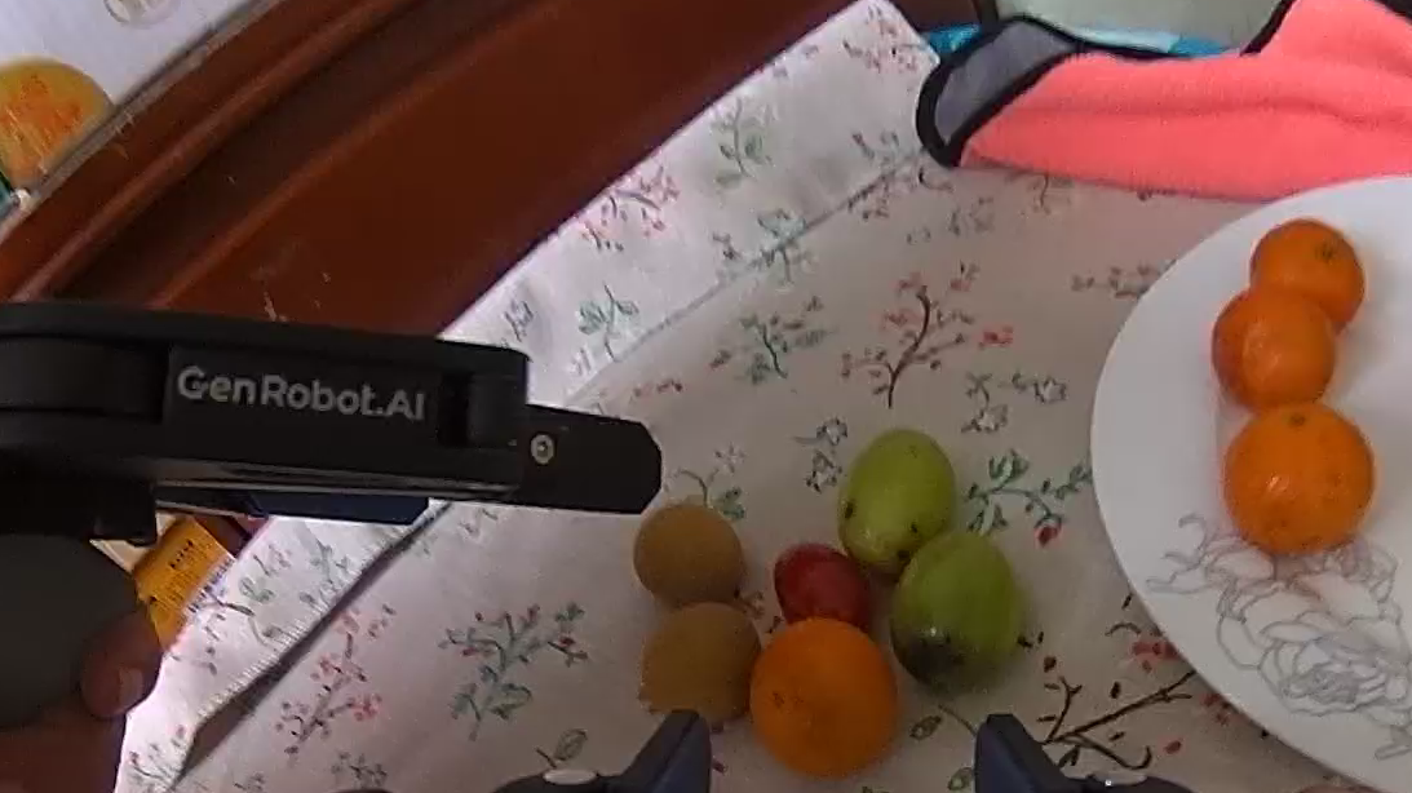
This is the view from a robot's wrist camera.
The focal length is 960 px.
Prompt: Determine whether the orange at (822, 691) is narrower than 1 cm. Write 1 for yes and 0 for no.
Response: 0

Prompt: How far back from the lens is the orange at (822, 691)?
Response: About 7.5 in.

